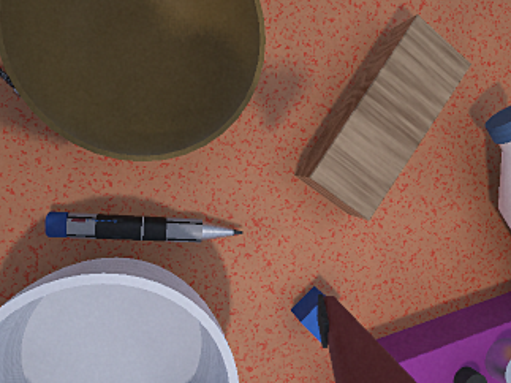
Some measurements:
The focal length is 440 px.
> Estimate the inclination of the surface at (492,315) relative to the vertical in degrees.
0
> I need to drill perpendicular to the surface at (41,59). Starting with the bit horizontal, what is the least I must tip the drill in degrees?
37
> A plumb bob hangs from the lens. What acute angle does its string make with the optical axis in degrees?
12
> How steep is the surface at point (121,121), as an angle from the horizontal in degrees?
41
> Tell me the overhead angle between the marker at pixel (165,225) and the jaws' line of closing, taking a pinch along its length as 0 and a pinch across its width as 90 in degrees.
4
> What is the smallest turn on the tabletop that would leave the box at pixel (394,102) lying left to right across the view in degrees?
55
